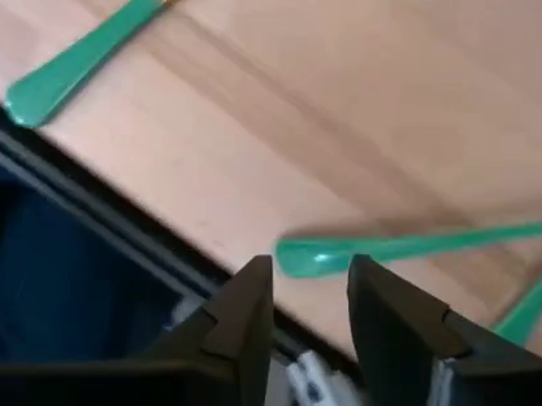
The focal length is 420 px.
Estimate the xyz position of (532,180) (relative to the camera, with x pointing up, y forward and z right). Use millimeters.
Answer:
(8, 155, 98)

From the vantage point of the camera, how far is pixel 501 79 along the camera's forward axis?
0.475 ft

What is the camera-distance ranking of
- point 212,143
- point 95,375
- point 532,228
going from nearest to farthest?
point 95,375 < point 532,228 < point 212,143

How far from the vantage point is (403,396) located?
2.83 inches

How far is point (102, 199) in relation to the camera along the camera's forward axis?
8.56 inches

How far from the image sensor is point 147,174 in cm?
20.7

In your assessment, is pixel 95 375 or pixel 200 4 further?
pixel 200 4

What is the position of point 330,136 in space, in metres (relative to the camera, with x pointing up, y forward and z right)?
(0.027, 0.172, 0.024)

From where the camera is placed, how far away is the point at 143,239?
21.8 centimetres

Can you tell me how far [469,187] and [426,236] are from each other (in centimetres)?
2.7

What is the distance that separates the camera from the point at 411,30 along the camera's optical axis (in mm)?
147

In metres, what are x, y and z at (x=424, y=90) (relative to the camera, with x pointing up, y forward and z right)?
(0.042, 0.154, 0.056)

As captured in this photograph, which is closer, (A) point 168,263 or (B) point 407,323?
(B) point 407,323

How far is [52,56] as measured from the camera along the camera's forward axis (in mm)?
194

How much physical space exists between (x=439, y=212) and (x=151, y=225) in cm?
13.9

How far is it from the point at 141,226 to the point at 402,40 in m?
0.150

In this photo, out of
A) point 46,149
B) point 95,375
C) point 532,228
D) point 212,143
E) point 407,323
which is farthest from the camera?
point 46,149

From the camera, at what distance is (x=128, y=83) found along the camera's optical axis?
189 mm

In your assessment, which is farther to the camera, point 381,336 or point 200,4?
point 200,4

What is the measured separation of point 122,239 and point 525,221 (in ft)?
0.620

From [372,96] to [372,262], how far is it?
0.284 feet

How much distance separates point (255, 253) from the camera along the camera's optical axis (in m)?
0.209

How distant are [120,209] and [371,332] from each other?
16.5cm
